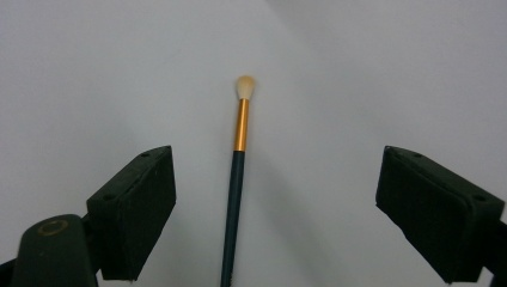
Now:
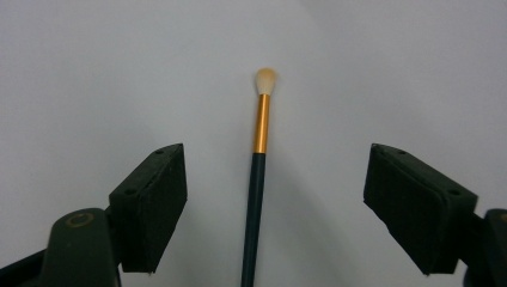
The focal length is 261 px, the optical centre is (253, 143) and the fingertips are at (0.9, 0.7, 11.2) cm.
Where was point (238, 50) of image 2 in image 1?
[221, 59]
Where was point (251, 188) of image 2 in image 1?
[231, 182]
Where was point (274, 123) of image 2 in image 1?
[253, 125]
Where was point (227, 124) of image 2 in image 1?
[210, 126]
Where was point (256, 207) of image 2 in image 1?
[235, 203]
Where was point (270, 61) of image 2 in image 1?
[252, 68]
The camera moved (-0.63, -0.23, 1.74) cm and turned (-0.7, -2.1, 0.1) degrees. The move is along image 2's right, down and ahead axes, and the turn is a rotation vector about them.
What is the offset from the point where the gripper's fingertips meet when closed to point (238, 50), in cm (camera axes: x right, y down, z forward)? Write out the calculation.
Match in image 1: (221, 59)
Lens distortion: small
With the camera's turn undone = (221, 59) rotated by (0.7, 2.1, -0.1) degrees = (230, 56)
Parallax in x = 230 - 238 = -8 px, too small to triangulate
Depth by eye: about 16.4 cm
Right of the camera = (x - centre x) * depth / focal length = (238 - 253) * 16.4 / 261 = -0.9 cm
Down from the camera = (y - centre y) * depth / focal length = (50 - 143) * 16.4 / 261 = -5.8 cm
From the fingertips = (right, down, depth) - fingertips = (-0.9, -5.8, 16.4) - (0.9, 0.7, 11.2) = (-1.8, -6.5, 5.2) cm
Between the fingers? no
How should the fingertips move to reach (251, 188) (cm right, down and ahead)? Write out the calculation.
Match in image 1: (231, 182)
Lens distortion: small
With the camera's turn undone = (231, 182) rotated by (0.7, 2.1, -0.1) degrees = (241, 179)
Parallax in x = 241 - 251 = -10 px
Pixels from centre = 241 - 253 = -12 px
Depth = (focal length * move right - pixels from centre * move ahead) / parallax = (261 * (-0.63) - (-12) * 1.74) / (-10) = (-164.43 - (-20.88)) / (-10) = -143.55 / (-10) = 14.4 cm
Right of the camera = (x - centre x) * depth / focal length = (251 - 253) * 14.4 / 261 = -0.1 cm
Down from the camera = (y - centre y) * depth / focal length = (188 - 143) * 14.4 / 261 = 2.5 cm
From the fingertips = (right, down, depth) - fingertips = (-0.1, 2.5, 14.4) - (0.9, 0.7, 11.2) = (-1.0, 1.8, 3.2) cm
Between the fingers? no
